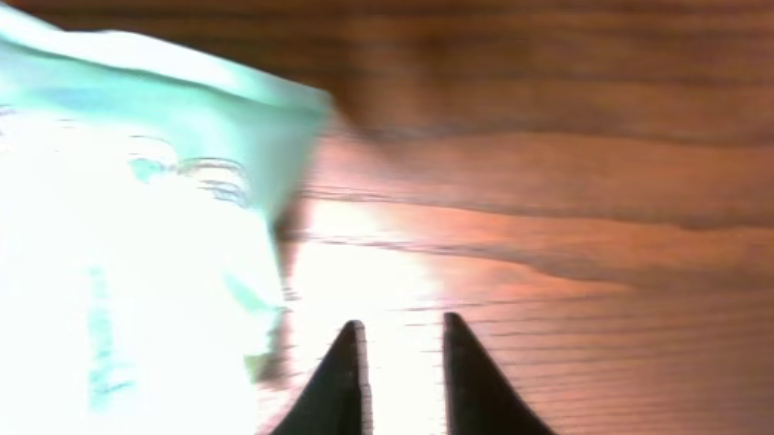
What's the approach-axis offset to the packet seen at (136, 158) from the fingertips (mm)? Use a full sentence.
The approach depth from the fingertips to the packet seen at (136, 158) is about 47 millimetres.

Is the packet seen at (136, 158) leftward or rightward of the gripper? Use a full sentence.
From the hand's current position, the packet seen at (136, 158) is to the left.

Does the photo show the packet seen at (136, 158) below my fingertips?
No.

